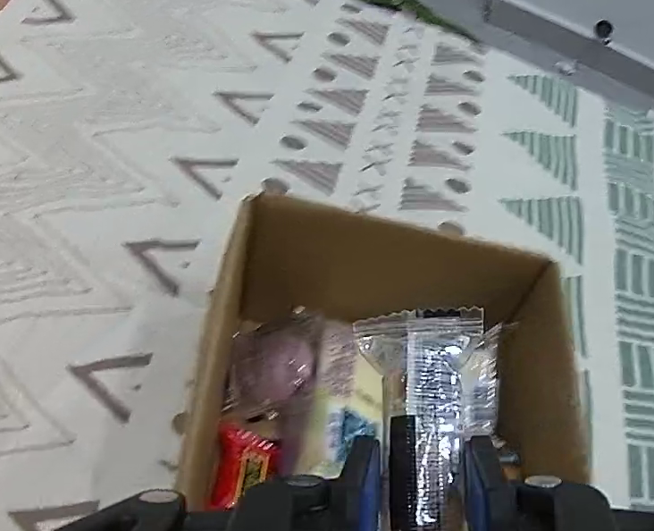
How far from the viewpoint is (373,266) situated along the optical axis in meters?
0.314

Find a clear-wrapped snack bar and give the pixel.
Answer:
(431,401)

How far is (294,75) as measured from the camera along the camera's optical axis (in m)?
0.525

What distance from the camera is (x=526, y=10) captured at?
1.467 metres

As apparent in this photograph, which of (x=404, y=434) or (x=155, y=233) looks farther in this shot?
(x=155, y=233)

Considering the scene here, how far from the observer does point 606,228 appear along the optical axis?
489 millimetres

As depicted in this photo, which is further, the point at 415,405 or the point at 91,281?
the point at 91,281

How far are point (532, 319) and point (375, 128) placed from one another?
0.238 metres

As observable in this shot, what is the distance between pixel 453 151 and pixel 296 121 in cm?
12.2

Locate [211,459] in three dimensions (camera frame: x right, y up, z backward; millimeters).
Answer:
(-53, -85, -286)

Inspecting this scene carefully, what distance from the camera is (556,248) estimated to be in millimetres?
466

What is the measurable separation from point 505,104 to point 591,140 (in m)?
0.088

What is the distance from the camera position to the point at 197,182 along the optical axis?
0.429 meters

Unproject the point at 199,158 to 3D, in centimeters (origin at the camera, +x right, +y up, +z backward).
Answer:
(-8.7, 7.2, -44.4)

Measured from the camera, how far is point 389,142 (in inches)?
19.42

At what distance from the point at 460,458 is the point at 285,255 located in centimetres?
18.7

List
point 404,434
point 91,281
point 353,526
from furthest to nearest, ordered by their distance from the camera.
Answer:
1. point 91,281
2. point 404,434
3. point 353,526

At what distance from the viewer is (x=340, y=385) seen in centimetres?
31.0
